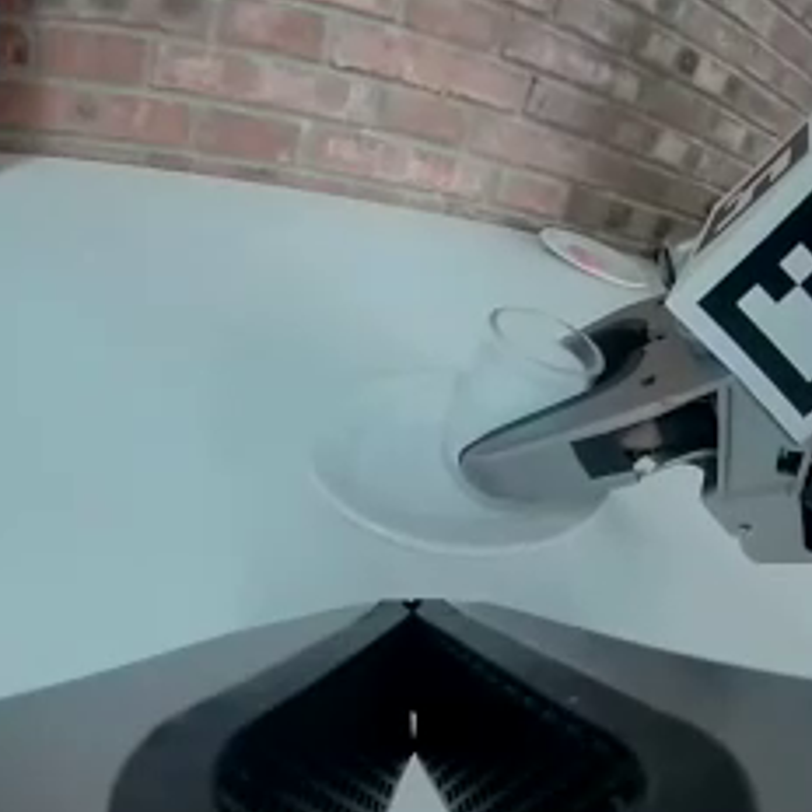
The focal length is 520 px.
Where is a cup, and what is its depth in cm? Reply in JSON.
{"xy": [533, 362], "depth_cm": 21.4}
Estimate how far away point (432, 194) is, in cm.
63.6
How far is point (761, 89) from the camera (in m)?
0.671
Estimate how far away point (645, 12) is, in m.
0.562
